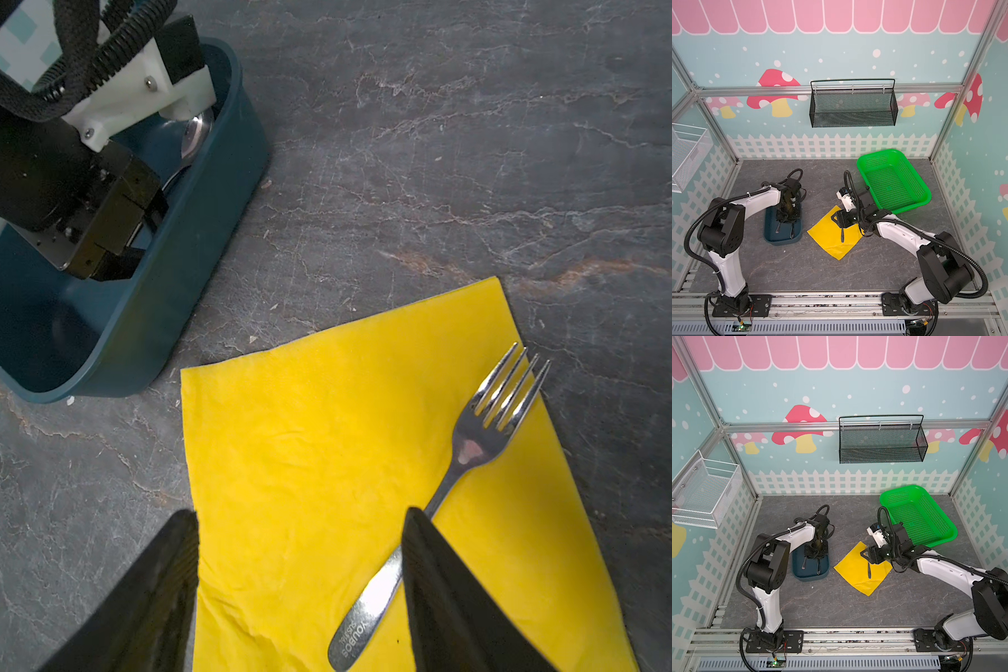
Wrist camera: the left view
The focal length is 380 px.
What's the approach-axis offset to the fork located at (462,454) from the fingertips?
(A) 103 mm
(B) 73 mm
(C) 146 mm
B
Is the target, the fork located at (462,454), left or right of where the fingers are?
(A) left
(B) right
B
